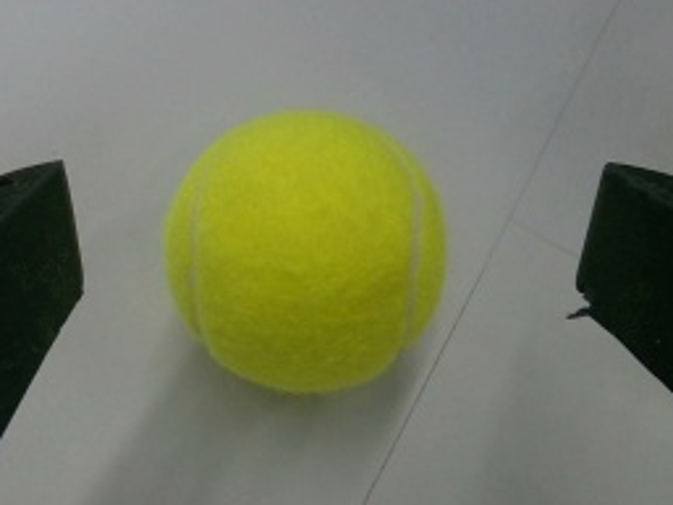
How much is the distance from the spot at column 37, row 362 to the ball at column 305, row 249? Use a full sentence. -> Taking depth into account, the spot at column 37, row 362 and the ball at column 305, row 249 are 48 mm apart.
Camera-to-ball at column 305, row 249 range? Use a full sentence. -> Measured from the camera, the ball at column 305, row 249 is 105 mm away.
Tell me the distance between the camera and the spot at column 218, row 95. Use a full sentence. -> The range from the camera to the spot at column 218, row 95 is 199 mm.
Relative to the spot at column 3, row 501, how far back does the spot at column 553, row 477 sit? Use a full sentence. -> The camera's distance to the spot at column 553, row 477 is greater than its distance to the spot at column 3, row 501 by 32 mm.
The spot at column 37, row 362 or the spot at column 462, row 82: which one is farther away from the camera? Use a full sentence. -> Of the pair the spot at column 37, row 362 and the spot at column 462, row 82, the one farther out is the spot at column 462, row 82.
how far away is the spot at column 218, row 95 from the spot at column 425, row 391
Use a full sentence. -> The distance separating the spot at column 425, row 391 and the spot at column 218, row 95 is roughly 122 mm.
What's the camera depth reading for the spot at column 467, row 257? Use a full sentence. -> The camera is separated from the spot at column 467, row 257 by 186 mm.
